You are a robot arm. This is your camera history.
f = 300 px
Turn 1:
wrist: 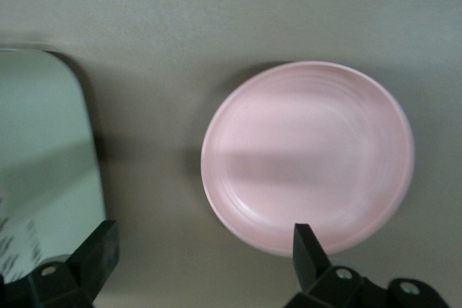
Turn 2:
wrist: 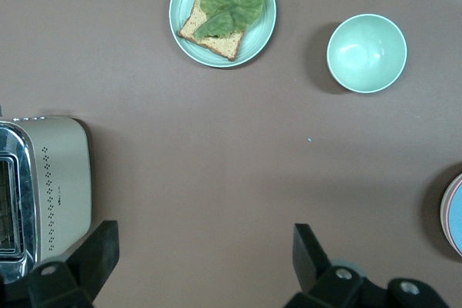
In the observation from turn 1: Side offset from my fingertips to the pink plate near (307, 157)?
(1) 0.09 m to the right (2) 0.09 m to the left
(1) 0.09 m to the right
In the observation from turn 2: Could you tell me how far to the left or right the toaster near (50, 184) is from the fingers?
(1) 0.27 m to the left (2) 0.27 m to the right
(1) 0.27 m to the left
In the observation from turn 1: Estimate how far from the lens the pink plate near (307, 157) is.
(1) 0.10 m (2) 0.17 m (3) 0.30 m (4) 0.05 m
(3) 0.30 m
